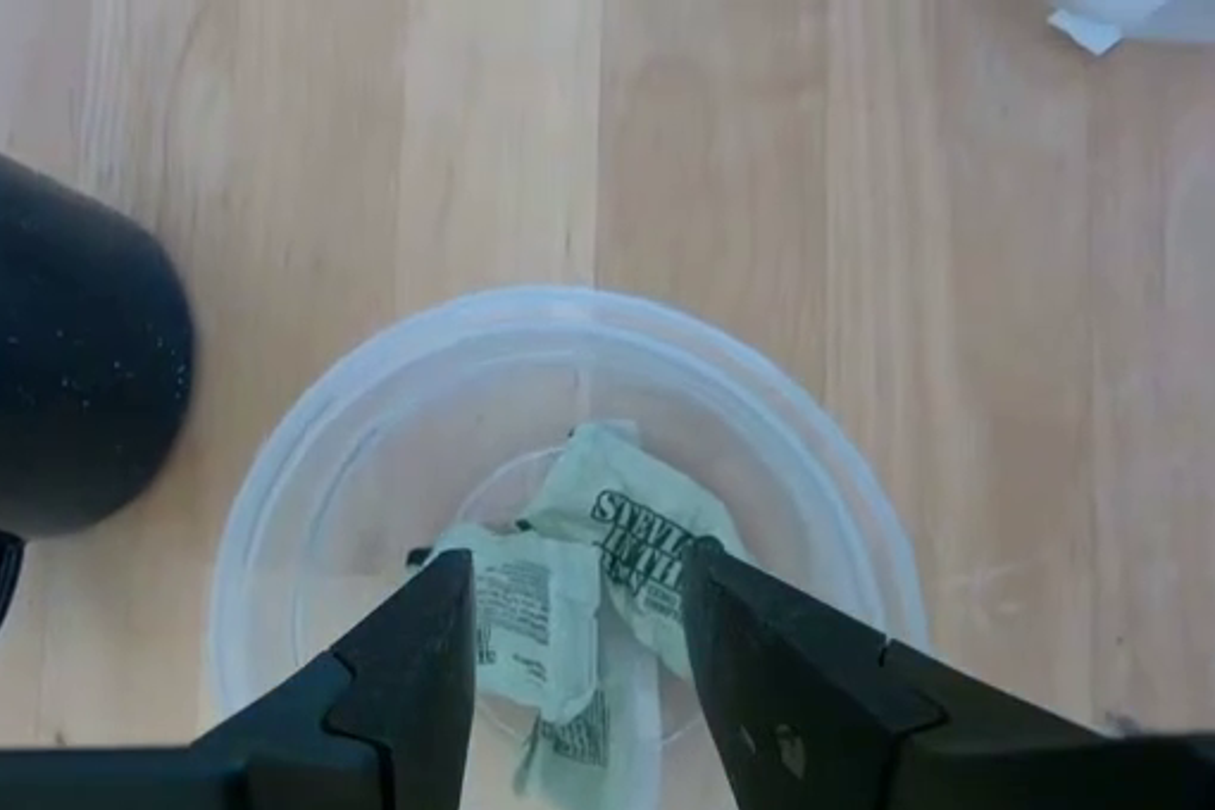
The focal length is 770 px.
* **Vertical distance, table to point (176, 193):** 0 mm
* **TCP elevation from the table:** 55 mm
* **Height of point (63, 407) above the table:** 37 mm
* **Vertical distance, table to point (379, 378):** 49 mm
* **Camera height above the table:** 165 mm
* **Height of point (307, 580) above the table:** 40 mm
